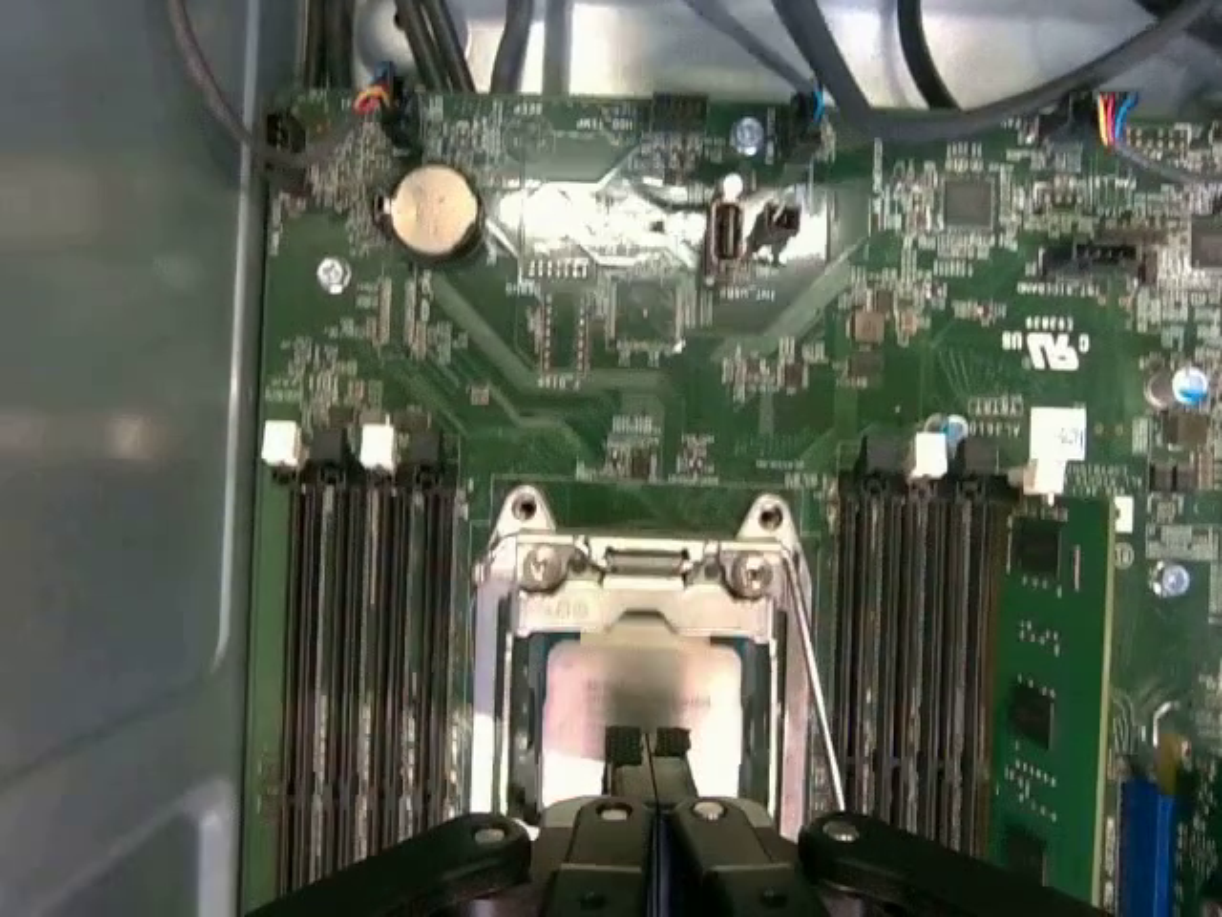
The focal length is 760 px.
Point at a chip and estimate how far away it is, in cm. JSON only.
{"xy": [965, 195], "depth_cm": 17.4}
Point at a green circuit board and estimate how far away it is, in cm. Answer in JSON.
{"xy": [1007, 285], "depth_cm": 17.4}
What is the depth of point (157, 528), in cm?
14.2
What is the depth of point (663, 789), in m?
0.132
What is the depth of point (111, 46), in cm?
12.3
